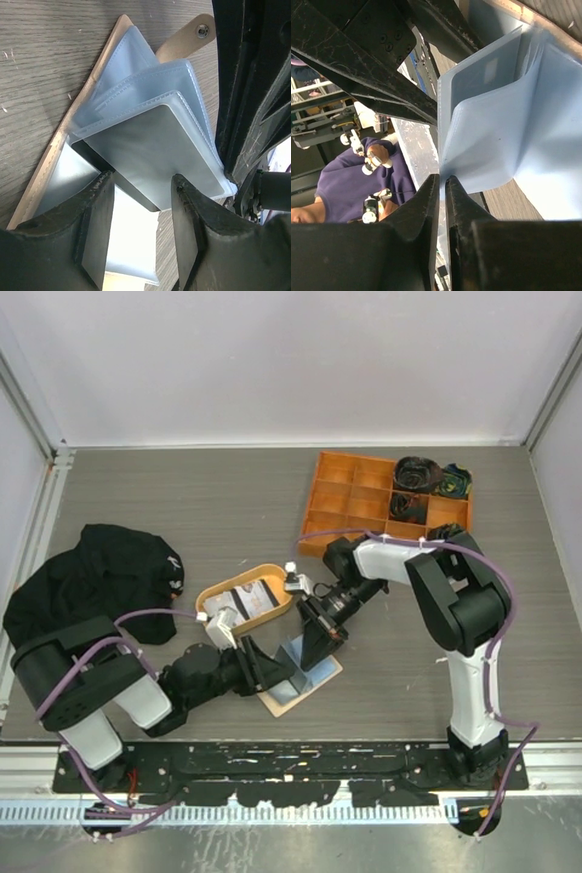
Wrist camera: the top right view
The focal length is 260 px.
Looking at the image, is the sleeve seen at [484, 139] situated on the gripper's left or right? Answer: right
